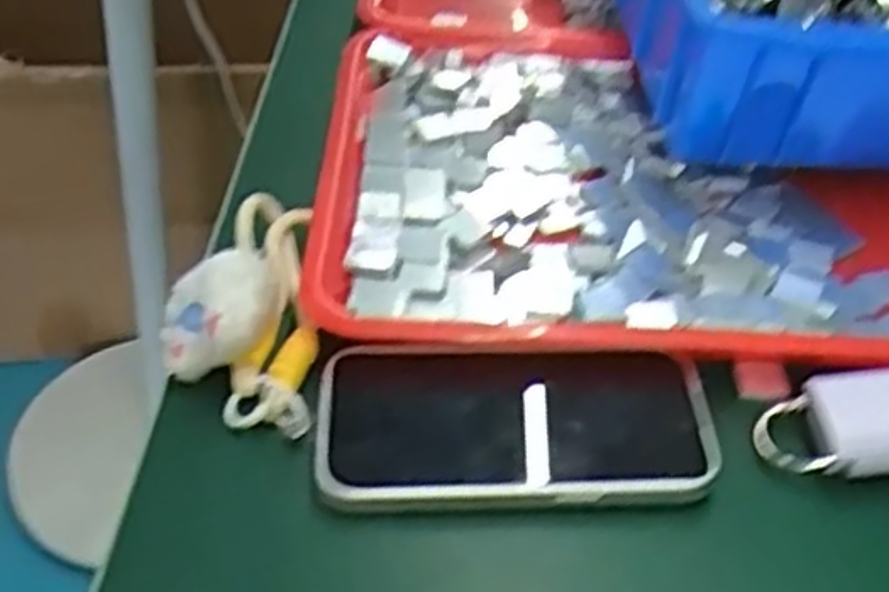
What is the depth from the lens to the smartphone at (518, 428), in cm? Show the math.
Opposite edges: (315, 428), (715, 428)
Actual size across the view: about 15.4 cm
Size in the image = 715 - 315 = 400 px
Focal length: about 1070 px
Depth = focal length * actual size / size in the image = 1070 * 15.4 / 400 = 41.2 cm
